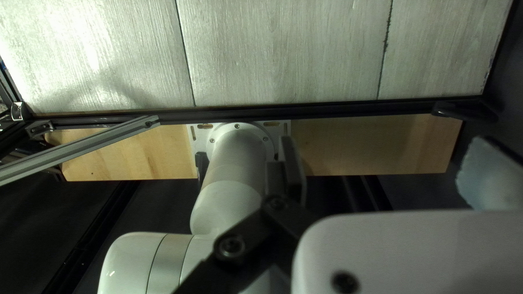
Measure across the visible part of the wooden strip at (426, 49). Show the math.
Physical span ≈ 15.5 cm
Opposite edges: (386, 49), (495, 49)
Apparent span = 495 - 386 = 109 px
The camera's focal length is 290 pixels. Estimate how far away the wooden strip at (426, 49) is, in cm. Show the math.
Depth = focal length × physical span / apparent span = 290 × 15.5 / 109 = 41.2 cm
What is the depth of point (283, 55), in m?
0.450
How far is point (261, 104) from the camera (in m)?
0.495
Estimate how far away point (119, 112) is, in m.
0.523
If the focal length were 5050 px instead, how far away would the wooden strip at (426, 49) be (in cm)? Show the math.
Depth = focal length × physical span / apparent span = 5050 × 15.5 / 109 = 718.1 cm
